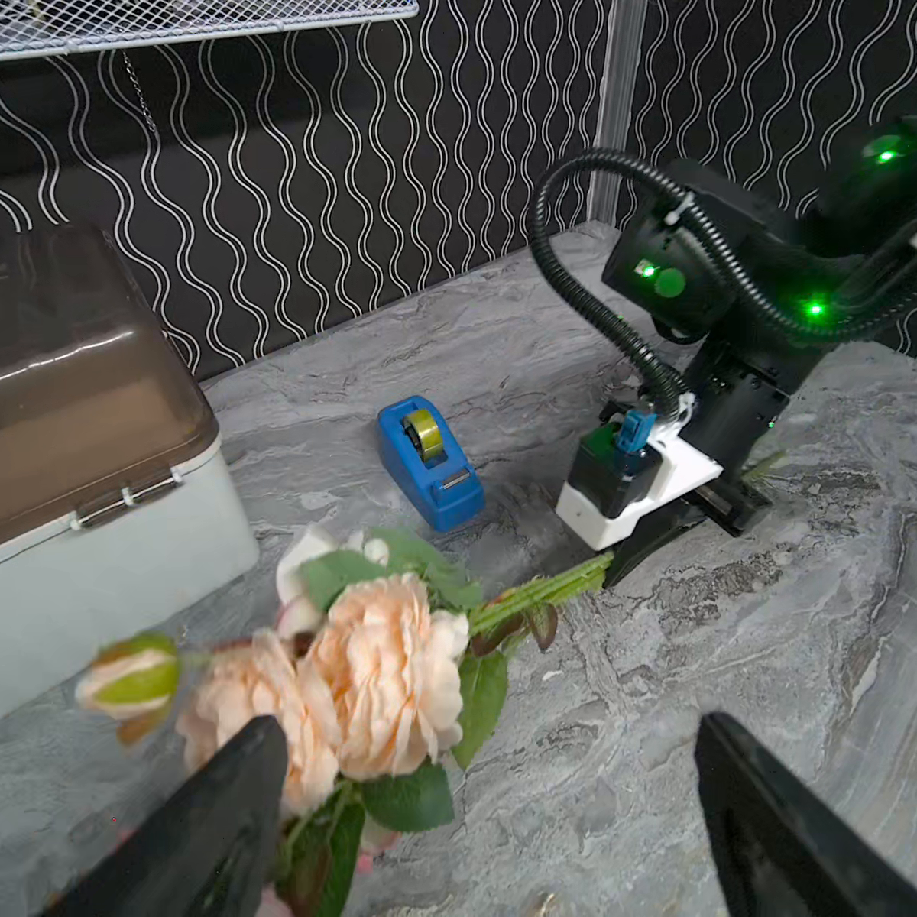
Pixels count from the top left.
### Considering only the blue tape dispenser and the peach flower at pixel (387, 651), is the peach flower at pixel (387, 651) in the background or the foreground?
the foreground

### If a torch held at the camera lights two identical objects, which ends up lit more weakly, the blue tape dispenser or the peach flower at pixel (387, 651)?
the blue tape dispenser

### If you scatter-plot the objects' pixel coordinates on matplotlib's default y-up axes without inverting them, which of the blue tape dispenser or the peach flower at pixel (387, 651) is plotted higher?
the peach flower

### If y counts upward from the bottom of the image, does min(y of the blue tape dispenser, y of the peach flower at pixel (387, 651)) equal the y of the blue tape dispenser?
no

